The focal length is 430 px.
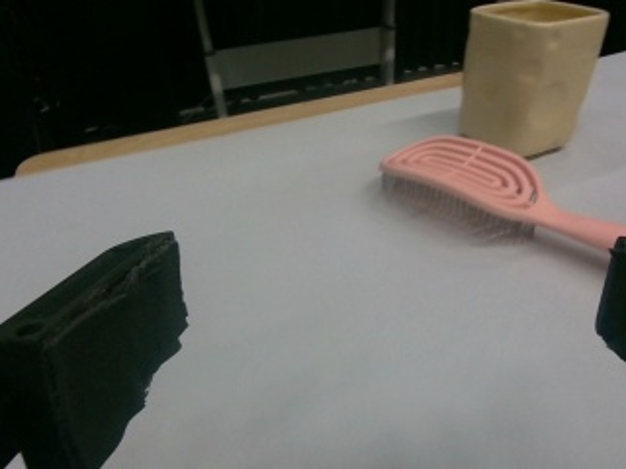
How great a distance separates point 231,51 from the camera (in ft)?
5.45

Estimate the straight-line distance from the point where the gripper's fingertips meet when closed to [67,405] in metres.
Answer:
0.08

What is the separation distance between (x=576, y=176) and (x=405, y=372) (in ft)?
0.78

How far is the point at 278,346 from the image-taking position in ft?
0.73

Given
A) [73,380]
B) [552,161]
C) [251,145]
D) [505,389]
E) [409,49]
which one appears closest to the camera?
[73,380]

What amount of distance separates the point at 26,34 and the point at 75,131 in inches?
13.78

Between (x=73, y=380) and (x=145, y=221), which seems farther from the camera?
(x=145, y=221)

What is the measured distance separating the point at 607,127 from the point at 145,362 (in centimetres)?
46.5

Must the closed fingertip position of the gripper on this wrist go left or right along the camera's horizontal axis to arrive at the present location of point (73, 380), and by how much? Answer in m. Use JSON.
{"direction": "left", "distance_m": 0.053}

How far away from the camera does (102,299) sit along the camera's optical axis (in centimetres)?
6.8

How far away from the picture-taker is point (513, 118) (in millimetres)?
327

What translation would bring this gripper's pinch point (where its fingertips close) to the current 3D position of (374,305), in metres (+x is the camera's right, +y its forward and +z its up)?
(0.015, 0.126, -0.033)

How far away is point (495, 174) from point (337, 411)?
0.621 ft

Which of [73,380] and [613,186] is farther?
[613,186]

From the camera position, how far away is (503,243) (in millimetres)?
270

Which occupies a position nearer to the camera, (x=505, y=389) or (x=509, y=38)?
(x=505, y=389)

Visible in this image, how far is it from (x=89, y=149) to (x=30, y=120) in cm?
101.3

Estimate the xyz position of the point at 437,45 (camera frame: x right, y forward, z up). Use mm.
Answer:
(661, 2199, 1002)

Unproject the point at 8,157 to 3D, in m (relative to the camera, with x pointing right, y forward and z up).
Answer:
(-0.861, 1.282, 0.220)

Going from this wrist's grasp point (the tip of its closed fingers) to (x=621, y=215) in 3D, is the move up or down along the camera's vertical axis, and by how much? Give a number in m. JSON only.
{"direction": "up", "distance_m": 0.021}

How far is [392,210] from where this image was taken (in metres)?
0.31

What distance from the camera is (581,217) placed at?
0.24 meters

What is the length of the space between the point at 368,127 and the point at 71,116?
1.68 m

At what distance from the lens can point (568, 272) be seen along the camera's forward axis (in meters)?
0.24

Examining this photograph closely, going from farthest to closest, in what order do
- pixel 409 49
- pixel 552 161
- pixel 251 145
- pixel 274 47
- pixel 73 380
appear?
pixel 409 49
pixel 274 47
pixel 251 145
pixel 552 161
pixel 73 380

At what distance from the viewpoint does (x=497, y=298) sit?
23.3 centimetres

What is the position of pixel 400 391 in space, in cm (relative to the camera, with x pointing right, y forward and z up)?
(4.1, 19.4, -7.3)
